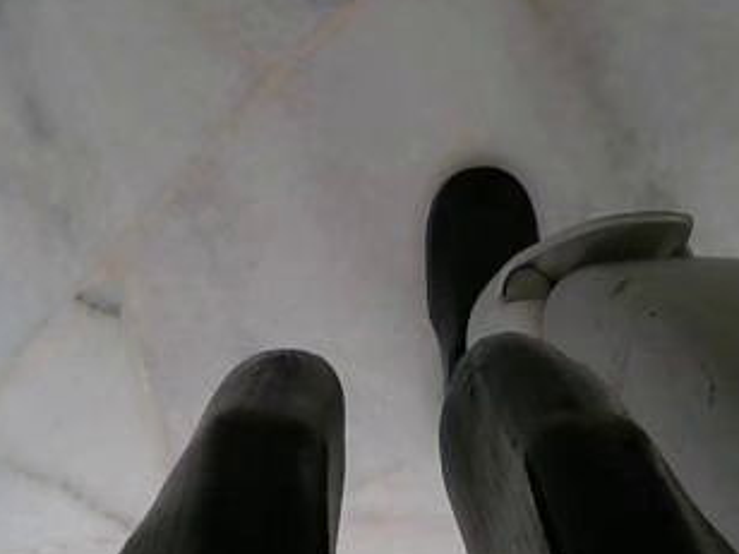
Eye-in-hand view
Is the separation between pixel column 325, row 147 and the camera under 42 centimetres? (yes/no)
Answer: no
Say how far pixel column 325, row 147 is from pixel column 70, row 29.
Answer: Straight line: 18.2 centimetres.
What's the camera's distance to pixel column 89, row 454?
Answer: I'd say 64.9 centimetres.
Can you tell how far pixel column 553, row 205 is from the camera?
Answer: That's 63.5 centimetres.
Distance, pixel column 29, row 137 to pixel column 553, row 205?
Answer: Looks like 34.4 centimetres.
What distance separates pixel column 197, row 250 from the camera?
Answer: Roughly 63.9 centimetres from the viewpoint.
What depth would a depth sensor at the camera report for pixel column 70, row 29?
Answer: About 63.2 centimetres.
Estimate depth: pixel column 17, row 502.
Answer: Its depth is about 65.4 centimetres.
